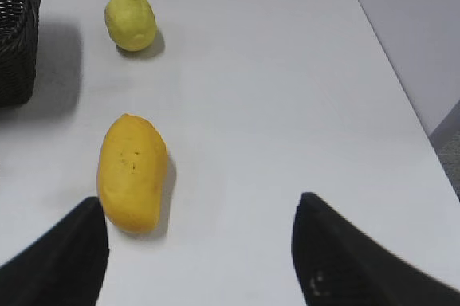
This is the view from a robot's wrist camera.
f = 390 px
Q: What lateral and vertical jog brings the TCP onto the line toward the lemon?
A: You'd go 7.2cm left and 2.1cm up.
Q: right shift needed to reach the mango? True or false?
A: False.
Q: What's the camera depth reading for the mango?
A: 31.0cm or so.
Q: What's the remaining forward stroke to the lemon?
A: I'd say 35.3cm.
